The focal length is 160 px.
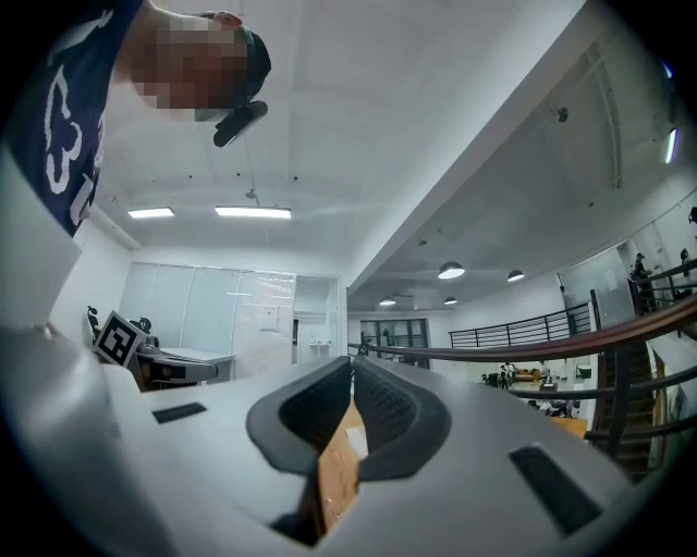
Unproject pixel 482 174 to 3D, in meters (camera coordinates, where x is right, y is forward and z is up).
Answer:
(2.165, 2.050, 1.695)

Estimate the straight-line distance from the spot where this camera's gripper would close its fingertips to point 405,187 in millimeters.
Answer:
1781

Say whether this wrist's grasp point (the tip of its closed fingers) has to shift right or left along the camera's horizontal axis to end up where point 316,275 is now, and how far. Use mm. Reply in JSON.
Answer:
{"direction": "left", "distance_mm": 738}

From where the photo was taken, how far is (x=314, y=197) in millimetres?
3008

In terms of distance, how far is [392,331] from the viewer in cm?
645.4

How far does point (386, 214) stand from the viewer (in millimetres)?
1928

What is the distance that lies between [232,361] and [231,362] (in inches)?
1.09

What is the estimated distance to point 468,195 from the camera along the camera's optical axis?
2.494 metres

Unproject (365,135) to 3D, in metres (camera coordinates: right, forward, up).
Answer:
(0.193, 2.005, 2.097)

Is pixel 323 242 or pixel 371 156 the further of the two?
pixel 323 242

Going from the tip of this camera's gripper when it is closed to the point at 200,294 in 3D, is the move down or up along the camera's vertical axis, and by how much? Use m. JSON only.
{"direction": "down", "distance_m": 0.300}

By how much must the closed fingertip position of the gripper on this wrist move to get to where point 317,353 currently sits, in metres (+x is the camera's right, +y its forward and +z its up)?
(-1.111, 4.850, -2.404)

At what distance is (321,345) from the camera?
4889 millimetres

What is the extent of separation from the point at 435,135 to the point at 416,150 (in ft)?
0.925

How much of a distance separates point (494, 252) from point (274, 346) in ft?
20.867

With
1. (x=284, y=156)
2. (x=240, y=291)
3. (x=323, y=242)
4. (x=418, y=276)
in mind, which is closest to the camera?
(x=284, y=156)

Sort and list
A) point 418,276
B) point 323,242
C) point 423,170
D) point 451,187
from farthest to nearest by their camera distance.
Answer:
point 418,276
point 323,242
point 423,170
point 451,187

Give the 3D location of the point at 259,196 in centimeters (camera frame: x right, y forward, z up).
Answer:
(-184.0, 284.3, 159.7)

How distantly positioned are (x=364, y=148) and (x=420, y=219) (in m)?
1.714

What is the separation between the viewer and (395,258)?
15.348ft

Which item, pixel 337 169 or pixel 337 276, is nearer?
pixel 337 169

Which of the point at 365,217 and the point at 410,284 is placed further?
the point at 410,284

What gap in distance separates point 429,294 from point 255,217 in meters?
5.884

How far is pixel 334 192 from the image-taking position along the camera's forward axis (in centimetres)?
293.7

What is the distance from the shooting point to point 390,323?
6545mm

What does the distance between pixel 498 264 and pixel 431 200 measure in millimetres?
5603

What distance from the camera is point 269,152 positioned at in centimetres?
212.3
